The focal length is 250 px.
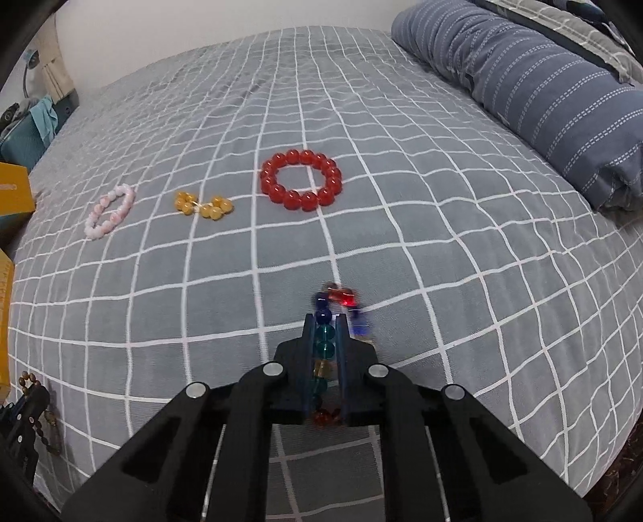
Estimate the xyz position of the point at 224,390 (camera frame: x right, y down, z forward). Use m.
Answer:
(-0.032, 0.040, 0.064)

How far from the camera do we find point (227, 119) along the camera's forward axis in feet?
0.963

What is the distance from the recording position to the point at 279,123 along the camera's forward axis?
27.3cm

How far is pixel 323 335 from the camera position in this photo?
0.347 feet

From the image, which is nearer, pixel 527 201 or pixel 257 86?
pixel 527 201

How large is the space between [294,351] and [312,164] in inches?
7.01

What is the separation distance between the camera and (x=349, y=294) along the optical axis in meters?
0.141

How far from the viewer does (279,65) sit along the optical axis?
48.1cm

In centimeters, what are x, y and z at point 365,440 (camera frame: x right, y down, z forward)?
(1.9, 9.2, 10.3)

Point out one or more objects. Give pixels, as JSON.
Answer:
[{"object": "glossy multicoloured glass-bead bracelet", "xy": [324, 348]}]

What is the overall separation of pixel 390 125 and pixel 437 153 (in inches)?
3.08

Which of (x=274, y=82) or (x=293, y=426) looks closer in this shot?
(x=293, y=426)

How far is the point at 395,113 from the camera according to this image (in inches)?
11.79

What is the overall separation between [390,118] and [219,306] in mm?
304

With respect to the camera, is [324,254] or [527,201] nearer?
[324,254]

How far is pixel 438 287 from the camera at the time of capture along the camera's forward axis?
14.6cm

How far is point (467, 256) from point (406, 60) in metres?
0.731

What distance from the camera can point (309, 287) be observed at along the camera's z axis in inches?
5.79
